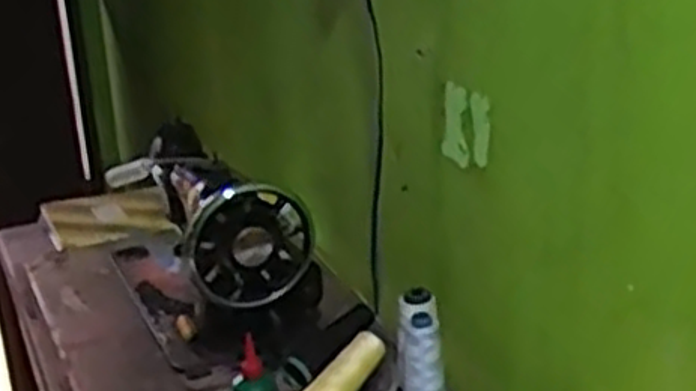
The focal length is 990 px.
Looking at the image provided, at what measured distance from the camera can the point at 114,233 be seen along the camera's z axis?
144.4 cm

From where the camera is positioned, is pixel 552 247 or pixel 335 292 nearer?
pixel 552 247

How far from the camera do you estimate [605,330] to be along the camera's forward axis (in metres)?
0.843

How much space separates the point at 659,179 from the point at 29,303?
84.2 cm

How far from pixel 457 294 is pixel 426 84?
23.0cm

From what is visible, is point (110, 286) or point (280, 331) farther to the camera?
point (110, 286)

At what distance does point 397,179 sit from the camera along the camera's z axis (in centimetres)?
117.3

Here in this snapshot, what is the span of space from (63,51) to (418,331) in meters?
1.449

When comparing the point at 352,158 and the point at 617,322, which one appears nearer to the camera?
the point at 617,322

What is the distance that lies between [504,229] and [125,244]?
0.647 meters

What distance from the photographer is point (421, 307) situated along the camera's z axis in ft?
3.284

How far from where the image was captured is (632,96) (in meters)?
0.770

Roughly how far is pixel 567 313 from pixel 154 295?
546 mm

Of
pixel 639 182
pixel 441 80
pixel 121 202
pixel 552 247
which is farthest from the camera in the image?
pixel 121 202

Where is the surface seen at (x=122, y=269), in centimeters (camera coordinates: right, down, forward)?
(-28.3, 9.4, 125.9)

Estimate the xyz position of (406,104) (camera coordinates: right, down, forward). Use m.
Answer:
(0.067, -0.103, 1.124)

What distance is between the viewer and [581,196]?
0.857m

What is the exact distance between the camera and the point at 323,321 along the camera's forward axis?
1.105 meters

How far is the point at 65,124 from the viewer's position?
2.247 m

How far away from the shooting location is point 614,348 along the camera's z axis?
0.835 m

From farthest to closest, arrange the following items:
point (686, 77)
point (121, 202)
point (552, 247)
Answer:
point (121, 202) > point (552, 247) > point (686, 77)

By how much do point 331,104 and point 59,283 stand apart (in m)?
0.414

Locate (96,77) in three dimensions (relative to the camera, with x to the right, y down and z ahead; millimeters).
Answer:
(-595, -280, 2378)
